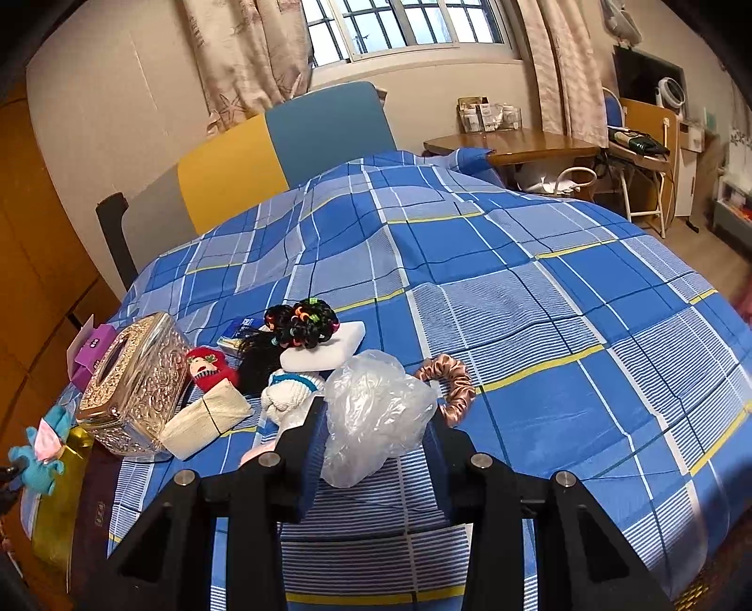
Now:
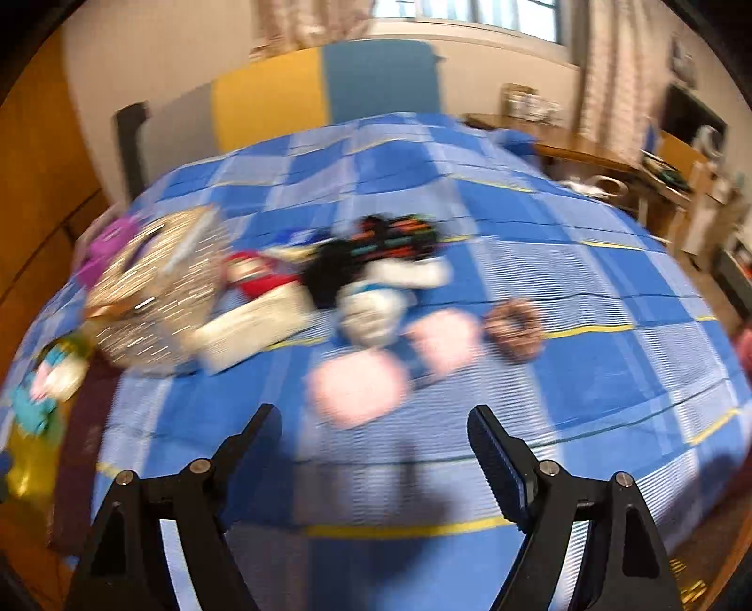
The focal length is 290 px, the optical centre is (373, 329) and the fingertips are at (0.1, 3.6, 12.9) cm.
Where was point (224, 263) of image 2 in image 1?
[186, 359]
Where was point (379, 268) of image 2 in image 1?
[283, 360]
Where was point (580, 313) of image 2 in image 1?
[529, 350]
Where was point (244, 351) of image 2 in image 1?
[204, 439]
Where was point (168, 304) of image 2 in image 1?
[134, 408]
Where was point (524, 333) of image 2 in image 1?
[448, 396]
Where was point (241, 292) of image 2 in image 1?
[198, 386]
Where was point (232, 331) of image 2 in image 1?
[186, 426]
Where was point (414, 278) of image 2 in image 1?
[318, 363]
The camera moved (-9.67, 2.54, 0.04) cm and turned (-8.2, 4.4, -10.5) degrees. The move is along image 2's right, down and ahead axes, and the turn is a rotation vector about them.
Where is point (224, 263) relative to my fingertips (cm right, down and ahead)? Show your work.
In image 1: (186, 359)
Lens distortion: too large to triangulate
Depth by eye: about 29.2 cm
Right of the camera: about -16.8 cm
Down from the camera: about -7.5 cm
From the fingertips = (right, down, depth) - fingertips = (-16.8, -7.5, 29.2) - (0.1, 3.6, 12.9) = (-16.9, -11.1, 16.3) cm
If I closed now, would that point be between the fingertips? no
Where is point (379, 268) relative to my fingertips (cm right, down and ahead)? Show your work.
In image 1: (283, 360)
Lens distortion: small
With the camera's turn undone = (283, 360) rotated by (8.2, -4.4, 10.5) degrees = (258, 299)
Disparity in x = 258 - 379 = -121 px
Pixels from centre = 258 - 373 = -115 px
Depth = (focal length * move right - pixels from centre * move ahead) / disparity = (290 * (-9.67) - (-115) * 0.04) / (-121) = (-2804.3 - (-4.6)) / (-121) = -2799.7 / (-121) = 23.1 cm
Right of the camera = (x - centre x) * depth / focal length = (379 - 373) * 23.1 / 290 = 0.5 cm
Down from the camera = (y - centre y) * depth / focal length = (268 - 329) * 23.1 / 290 = -4.9 cm
From the fingertips = (right, down, depth) - fingertips = (0.5, -4.9, 23.1) - (0.1, 3.6, 12.9) = (0.4, -8.5, 10.2) cm
If I closed now, would that point be between the fingertips? no
